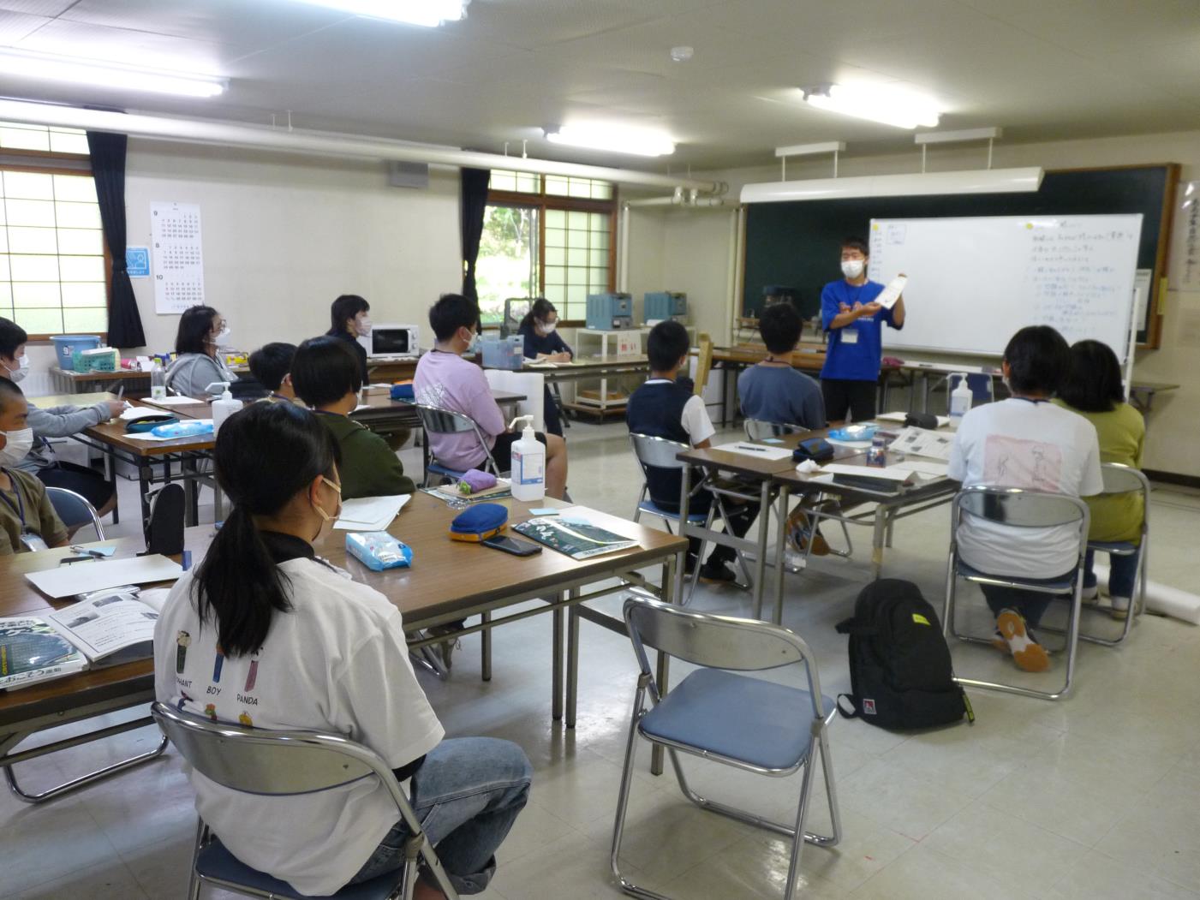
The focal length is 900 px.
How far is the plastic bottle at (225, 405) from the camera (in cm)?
366.6
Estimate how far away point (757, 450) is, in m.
3.541
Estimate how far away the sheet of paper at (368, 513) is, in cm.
238.5
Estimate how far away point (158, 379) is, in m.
5.027
